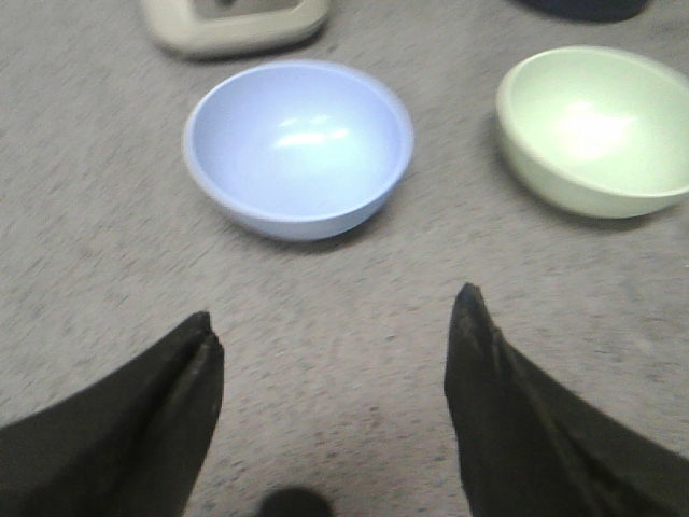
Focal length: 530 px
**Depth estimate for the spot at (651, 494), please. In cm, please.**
Roughly 5.6 centimetres.

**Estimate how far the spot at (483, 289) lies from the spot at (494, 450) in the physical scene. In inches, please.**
I'd say 9.3 inches.

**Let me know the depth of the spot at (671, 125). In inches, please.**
Roughly 14.2 inches from the viewpoint.

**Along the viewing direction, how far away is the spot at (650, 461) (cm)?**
Roughly 6.6 centimetres.

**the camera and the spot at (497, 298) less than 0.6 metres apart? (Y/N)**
Y

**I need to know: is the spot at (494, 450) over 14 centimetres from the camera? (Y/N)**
N

